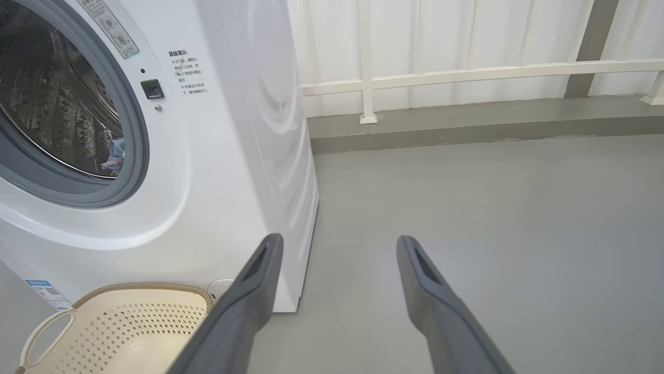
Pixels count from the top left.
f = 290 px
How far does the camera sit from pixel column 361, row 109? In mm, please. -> 1208 mm
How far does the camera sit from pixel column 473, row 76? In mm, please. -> 1074 mm
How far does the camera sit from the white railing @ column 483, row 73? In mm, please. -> 1065 mm
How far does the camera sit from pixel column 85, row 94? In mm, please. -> 607 mm
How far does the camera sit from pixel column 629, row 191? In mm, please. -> 737 mm
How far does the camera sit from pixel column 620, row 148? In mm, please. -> 920 mm
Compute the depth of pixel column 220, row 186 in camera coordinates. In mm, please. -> 393 mm
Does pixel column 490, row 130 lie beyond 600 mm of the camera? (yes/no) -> Yes
